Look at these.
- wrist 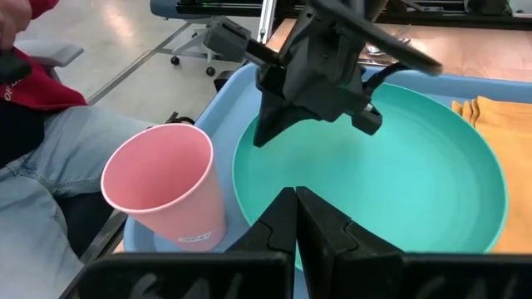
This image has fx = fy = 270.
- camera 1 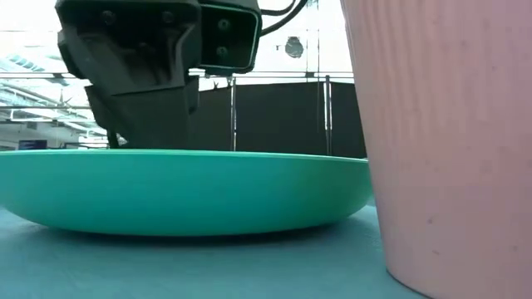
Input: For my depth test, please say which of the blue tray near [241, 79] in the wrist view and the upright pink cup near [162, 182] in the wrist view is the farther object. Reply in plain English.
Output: Comparing how far the blue tray near [241, 79] in the wrist view and the upright pink cup near [162, 182] in the wrist view are from the camera, the farther is the blue tray.
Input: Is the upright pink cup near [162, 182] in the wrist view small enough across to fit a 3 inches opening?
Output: nope
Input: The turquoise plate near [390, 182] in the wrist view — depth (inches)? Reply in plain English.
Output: In camera coordinates, the turquoise plate near [390, 182] in the wrist view has a depth of 10.8 inches.
